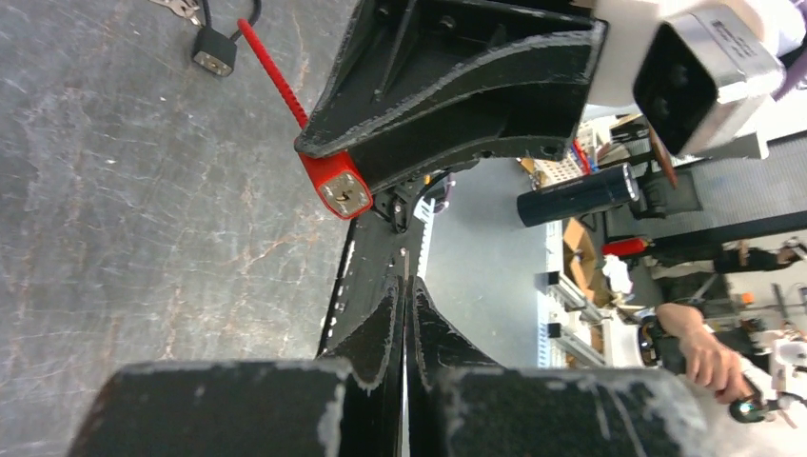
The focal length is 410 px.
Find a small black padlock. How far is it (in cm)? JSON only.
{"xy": [214, 47], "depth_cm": 37.0}
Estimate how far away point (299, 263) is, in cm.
40.9
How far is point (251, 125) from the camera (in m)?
0.40
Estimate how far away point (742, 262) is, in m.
3.60
